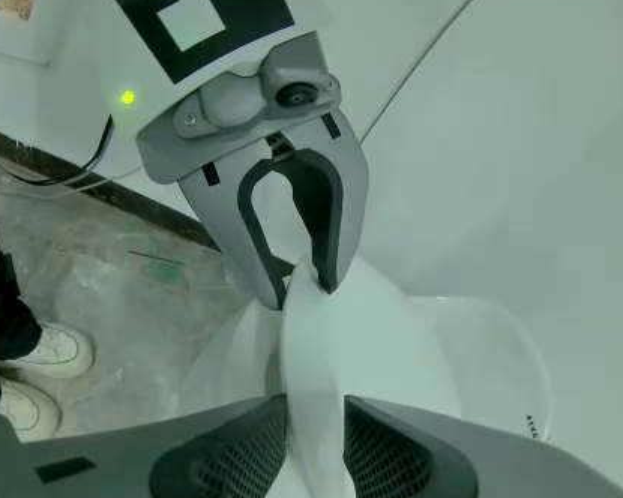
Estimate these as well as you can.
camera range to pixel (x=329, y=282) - 14.8 cm
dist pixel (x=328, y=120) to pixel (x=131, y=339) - 58.1 cm
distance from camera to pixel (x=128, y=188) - 53.8 cm
